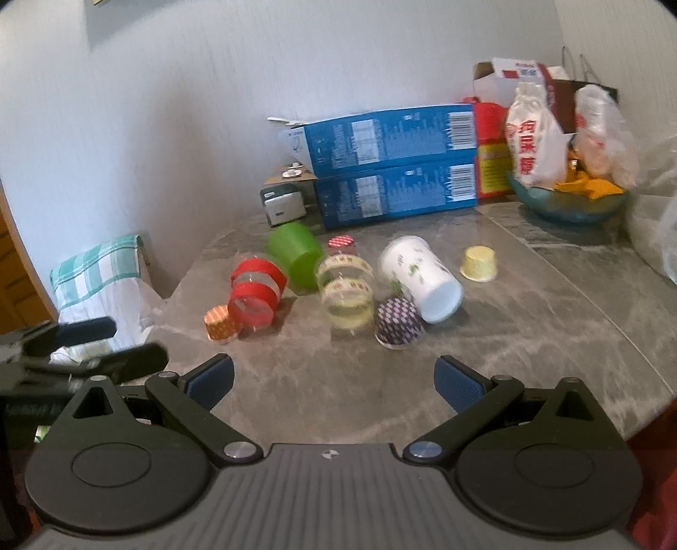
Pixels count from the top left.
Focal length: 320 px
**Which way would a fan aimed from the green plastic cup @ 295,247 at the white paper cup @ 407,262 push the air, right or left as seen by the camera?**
right

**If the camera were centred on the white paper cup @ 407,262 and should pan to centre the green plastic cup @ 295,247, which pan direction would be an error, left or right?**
right

